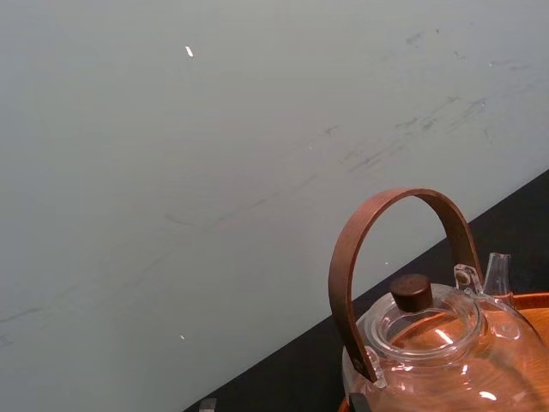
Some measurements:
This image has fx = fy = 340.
**Question:** Can you tell how far the surface at (42,162) is from the camera in inches?
**Answer:** approximately 13.5 inches

**Question:** What's the depth to the surface at (51,118) in inches?
**Answer:** approximately 13.3 inches

**Question:** Do you think the surface at (18,202) or the surface at (423,234) is closer to the camera?
**Answer:** the surface at (18,202)

**Question:** If you stretched a string from the surface at (18,202) straight to the surface at (26,396), how long would it be in inches?
**Answer:** approximately 8.8 inches

**Question:** So how far away from us is the surface at (389,43) in this picture in inches?
**Answer:** approximately 15.8 inches

